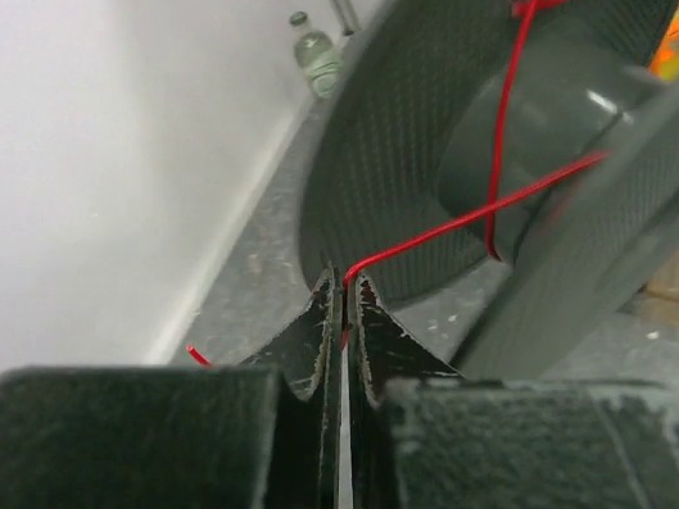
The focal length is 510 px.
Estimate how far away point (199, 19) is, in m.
0.685
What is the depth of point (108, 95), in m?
0.585
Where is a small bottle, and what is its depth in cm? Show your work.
Location: (316, 54)
Edge pixels: (298, 63), (331, 43)
Apparent span = sqrt((331 - 298)^2 + (63 - 43)^2) = 39 px
Real span ≈ 6.0 cm
Distance from the camera = focal length * real span / apparent span = 510 * 6.0 / 39 = 78.5 cm
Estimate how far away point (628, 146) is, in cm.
10.1
